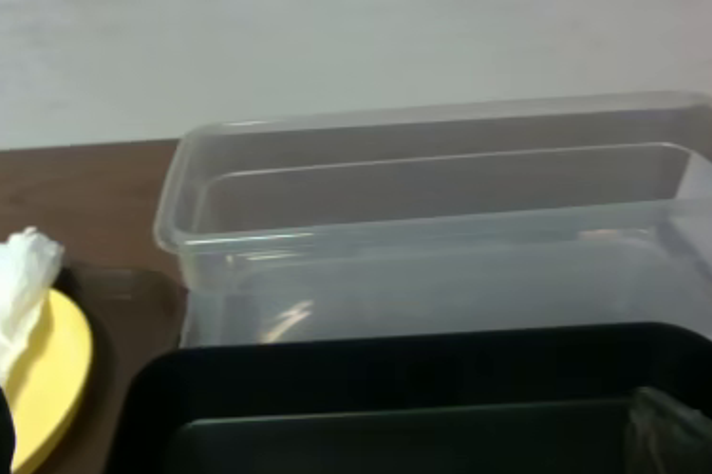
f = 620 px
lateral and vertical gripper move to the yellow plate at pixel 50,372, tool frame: left: 140 millimetres; down: 143 millimetres
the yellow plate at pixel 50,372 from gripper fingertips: 278 millimetres
